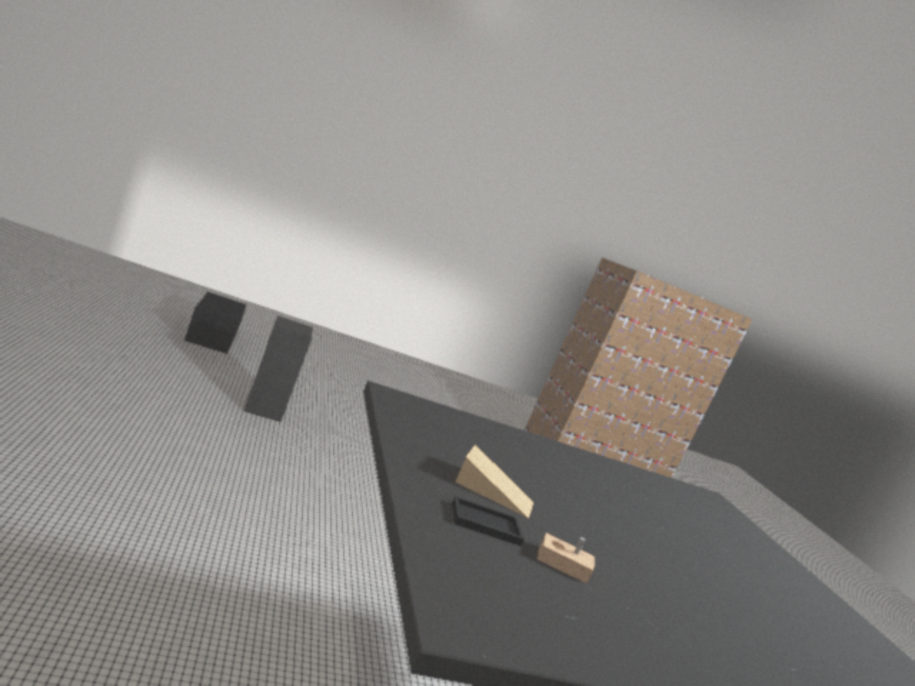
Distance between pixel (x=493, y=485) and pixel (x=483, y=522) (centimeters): 11 cm
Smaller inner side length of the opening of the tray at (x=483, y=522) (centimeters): 6 cm
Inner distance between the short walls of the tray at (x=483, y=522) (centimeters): 10 cm
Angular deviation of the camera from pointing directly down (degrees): 79 degrees
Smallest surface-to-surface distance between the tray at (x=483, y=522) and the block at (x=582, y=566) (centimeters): 3 cm
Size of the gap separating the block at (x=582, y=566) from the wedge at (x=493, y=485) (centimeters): 8 cm
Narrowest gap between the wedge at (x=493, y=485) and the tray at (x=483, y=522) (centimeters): 5 cm
